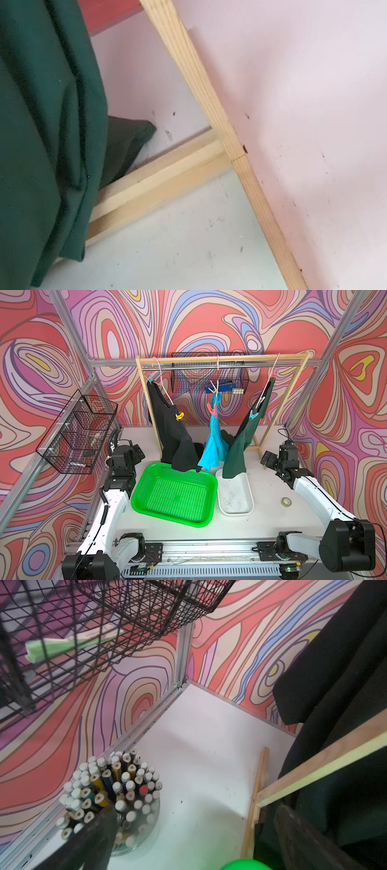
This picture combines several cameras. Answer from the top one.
### How much distance separates the camera from the point at <47, 184> (centimeters)? Format: JSON
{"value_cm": 22.9}

### Say how far the point at <53, 100> is from the point at <47, 184>. (Unit: centimeters) Format: JSON
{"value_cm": 4.4}

### What's the distance from my viewpoint to the point at <53, 100> (centimeters)? Format: JSON
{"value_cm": 22.6}

### How far does the point at <376, 61> lie from the point of view of this shot (centimeters)? Format: JSON
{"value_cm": 29.5}

### Estimate the real-world distance between the point at <264, 99> and the point at <358, 71>. (Unit: centimeters) Format: JSON
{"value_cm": 8.6}

### Need depth of the point at <268, 46> from the camera. (Unit: centimeters) Format: JSON
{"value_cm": 34.9}

